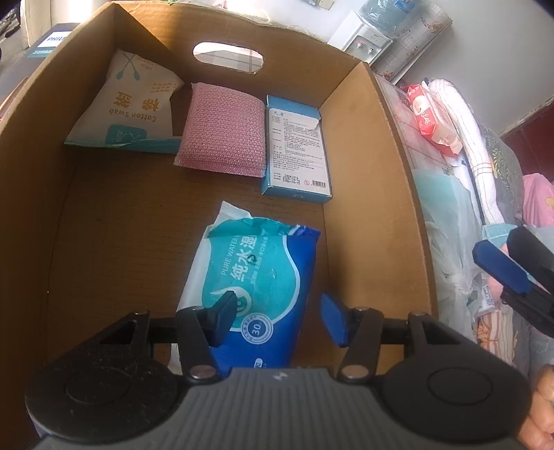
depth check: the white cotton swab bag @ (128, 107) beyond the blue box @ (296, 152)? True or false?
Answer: false
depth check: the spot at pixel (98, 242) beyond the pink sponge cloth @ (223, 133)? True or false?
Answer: false
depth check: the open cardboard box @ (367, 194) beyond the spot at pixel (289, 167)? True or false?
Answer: false
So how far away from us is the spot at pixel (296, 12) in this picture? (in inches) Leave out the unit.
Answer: 49.5
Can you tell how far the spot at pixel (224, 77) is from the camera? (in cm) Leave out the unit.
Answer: 25.3
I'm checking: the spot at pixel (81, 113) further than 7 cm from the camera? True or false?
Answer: true
